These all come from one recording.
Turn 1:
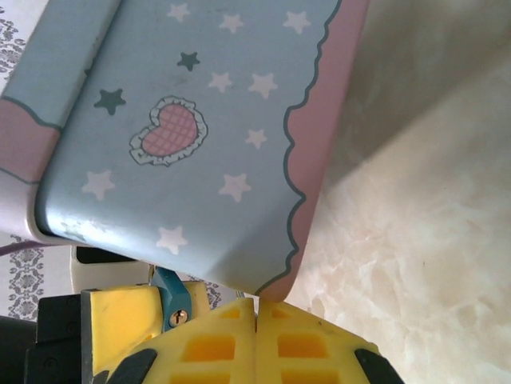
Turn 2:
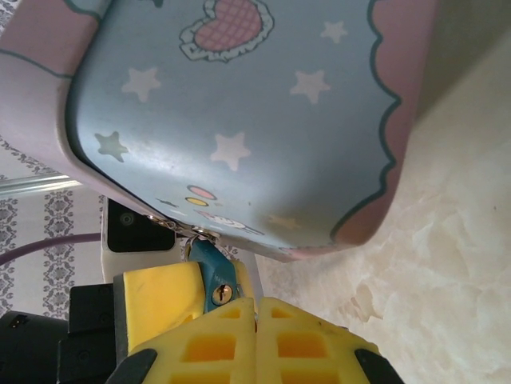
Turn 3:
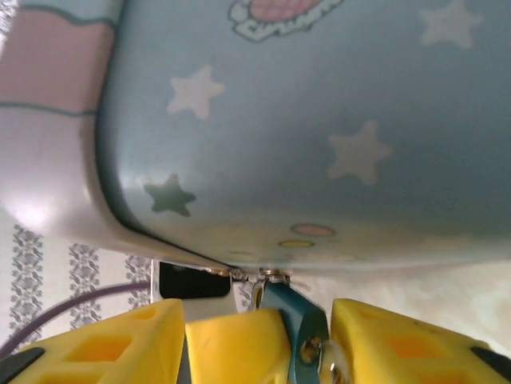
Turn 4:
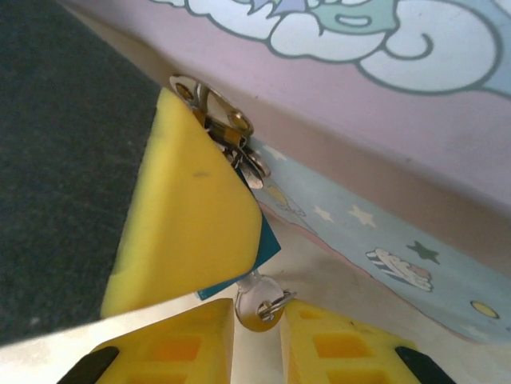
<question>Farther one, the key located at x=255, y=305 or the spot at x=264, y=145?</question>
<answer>the key located at x=255, y=305</answer>
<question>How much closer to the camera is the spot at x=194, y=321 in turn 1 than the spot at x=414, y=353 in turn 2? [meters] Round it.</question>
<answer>0.11 m</answer>
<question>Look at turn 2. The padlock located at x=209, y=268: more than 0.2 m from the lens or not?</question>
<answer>nope</answer>
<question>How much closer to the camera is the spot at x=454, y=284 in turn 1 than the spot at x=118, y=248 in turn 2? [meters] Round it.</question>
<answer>0.07 m</answer>
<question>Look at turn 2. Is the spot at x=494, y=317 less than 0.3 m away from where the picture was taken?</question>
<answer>yep</answer>
